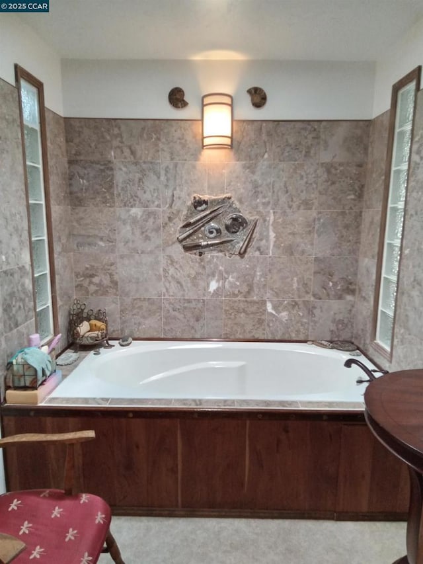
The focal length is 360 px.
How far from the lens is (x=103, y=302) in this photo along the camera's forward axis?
285 cm

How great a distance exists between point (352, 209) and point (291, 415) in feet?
5.26

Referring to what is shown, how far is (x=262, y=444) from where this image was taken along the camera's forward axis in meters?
1.85

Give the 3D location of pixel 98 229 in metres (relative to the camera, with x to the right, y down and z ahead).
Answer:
(-0.85, -0.39, 2.75)

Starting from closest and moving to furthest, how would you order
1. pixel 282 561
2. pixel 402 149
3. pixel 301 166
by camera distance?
pixel 282 561, pixel 402 149, pixel 301 166

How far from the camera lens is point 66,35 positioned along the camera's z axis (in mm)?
2176

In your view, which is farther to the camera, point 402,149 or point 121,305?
point 121,305

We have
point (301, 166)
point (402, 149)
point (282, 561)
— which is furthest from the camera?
point (301, 166)

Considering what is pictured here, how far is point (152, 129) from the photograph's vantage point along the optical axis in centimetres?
262

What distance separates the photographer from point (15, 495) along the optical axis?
1407 mm

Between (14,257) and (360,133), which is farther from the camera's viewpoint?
(360,133)

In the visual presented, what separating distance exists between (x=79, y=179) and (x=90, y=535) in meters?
2.24

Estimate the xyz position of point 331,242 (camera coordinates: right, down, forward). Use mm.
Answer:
(896, -296, 2725)

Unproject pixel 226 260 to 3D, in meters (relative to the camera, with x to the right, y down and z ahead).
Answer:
(0.11, -0.16, 2.78)

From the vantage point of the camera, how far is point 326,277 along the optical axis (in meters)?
2.77

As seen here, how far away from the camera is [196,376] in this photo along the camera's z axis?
8.90 ft

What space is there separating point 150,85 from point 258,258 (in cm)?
144

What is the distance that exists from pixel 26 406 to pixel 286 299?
1.87 meters

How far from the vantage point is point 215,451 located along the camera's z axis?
185cm

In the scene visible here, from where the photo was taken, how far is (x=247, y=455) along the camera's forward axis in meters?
1.85

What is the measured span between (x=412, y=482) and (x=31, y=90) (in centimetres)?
275

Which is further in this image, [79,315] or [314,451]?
[79,315]

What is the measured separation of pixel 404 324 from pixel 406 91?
139 centimetres
